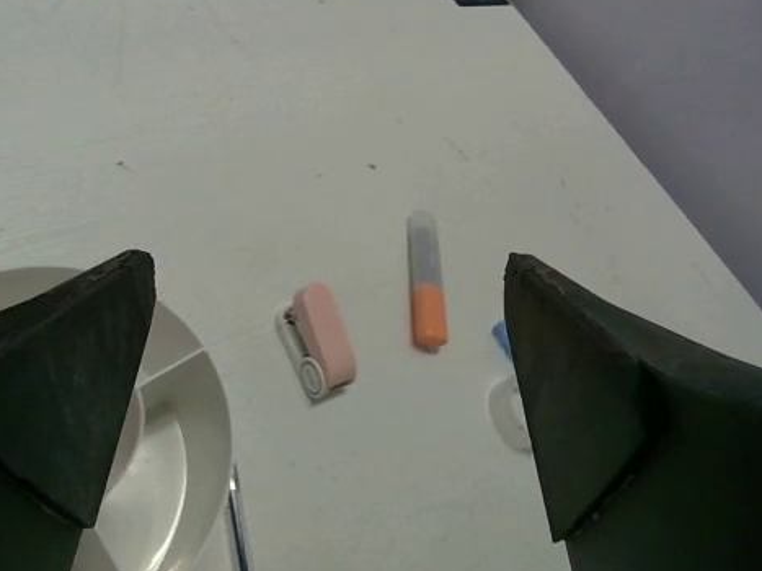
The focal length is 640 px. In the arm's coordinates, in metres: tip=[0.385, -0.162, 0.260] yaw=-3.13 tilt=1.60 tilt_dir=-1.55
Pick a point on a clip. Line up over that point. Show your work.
Clip: at (322, 336)
Going straight down, the gripper lands at: (117, 518)
Error right in the image ≈ 0.091 m
Error up in the image ≈ 0.105 m
Image right, in the arm's axes = (cos(yaw), sin(yaw)) = (cos(-3.13), sin(-3.13)) = (-1.000, -0.012)
Image up, in the arm's axes = (-sin(yaw), cos(yaw)) = (0.012, -1.000)
Move = error right × image right + error up × image up = 0.091 × (-1.000, -0.012) + 0.105 × (0.012, -1.000) = (-0.090, -0.106) m
Goal = tip + move = (0.385, -0.162) + (-0.090, -0.106) = (0.295, -0.268) m
Length of the move = √((-0.090)² + (-0.106)²) = 0.139 m
Lined up before moving (within 0.02 m)? 0.139 ≥ 0.02, so no
